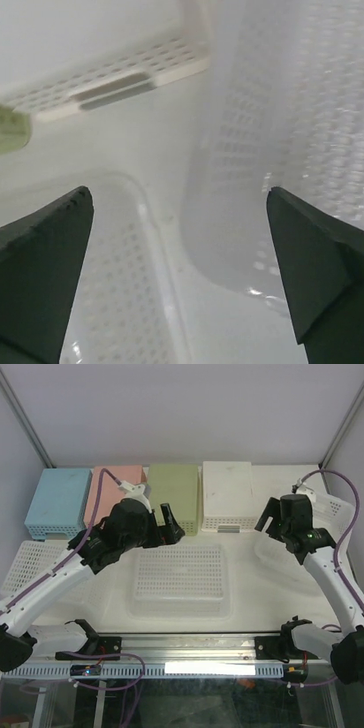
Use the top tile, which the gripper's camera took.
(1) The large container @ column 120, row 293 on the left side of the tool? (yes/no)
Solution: Yes
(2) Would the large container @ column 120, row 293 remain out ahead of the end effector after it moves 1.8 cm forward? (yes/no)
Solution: Yes
